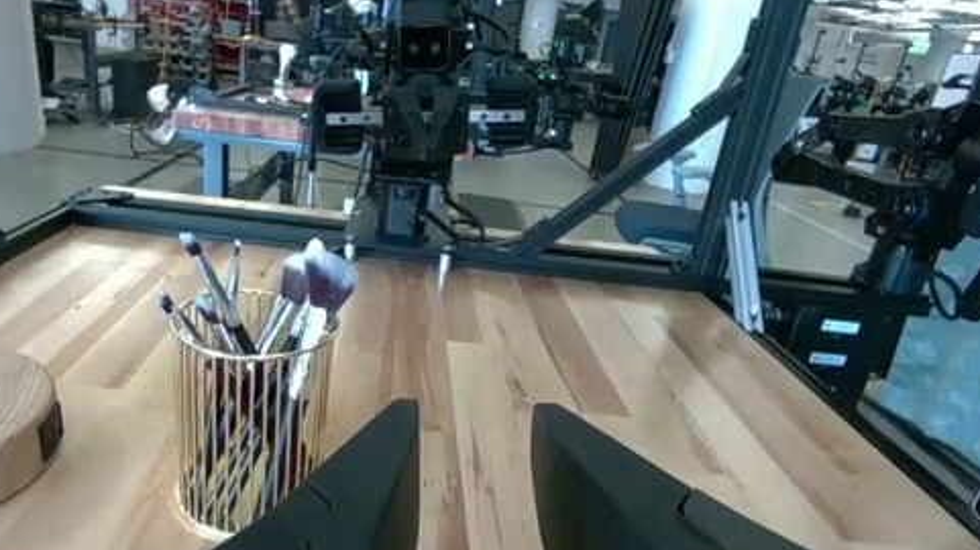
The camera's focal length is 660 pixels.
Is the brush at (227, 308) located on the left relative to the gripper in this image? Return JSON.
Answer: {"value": true}
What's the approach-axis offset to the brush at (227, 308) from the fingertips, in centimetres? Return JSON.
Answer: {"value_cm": 19.0}
